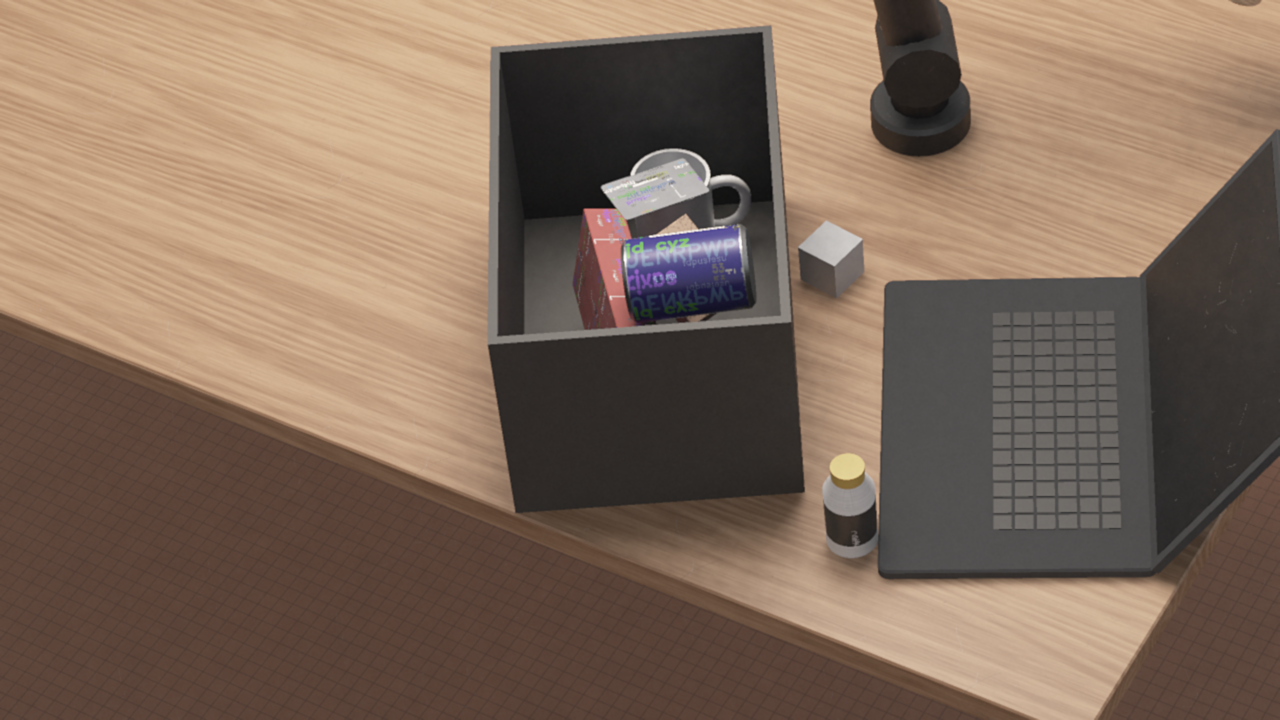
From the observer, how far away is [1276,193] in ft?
10.970

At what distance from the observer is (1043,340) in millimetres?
3489

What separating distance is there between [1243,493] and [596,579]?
1321 mm

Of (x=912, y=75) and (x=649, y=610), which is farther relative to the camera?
(x=649, y=610)

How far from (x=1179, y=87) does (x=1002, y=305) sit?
35.0cm

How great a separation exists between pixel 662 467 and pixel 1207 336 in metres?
0.494

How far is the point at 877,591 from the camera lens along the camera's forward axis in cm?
331.7

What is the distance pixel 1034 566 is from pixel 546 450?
17.27 inches

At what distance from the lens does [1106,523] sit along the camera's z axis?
333.1cm

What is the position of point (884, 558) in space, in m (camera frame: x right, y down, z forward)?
(0.213, 0.173, 3.327)

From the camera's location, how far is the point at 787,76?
3781 millimetres

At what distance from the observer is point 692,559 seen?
3360 mm

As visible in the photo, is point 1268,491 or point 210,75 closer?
point 210,75

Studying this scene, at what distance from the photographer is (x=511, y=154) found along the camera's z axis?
3566 mm

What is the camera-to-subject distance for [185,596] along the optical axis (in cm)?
459.4

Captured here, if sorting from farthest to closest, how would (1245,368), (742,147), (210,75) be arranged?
(210,75)
(742,147)
(1245,368)

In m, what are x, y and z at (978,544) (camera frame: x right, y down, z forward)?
(0.296, 0.161, 3.329)
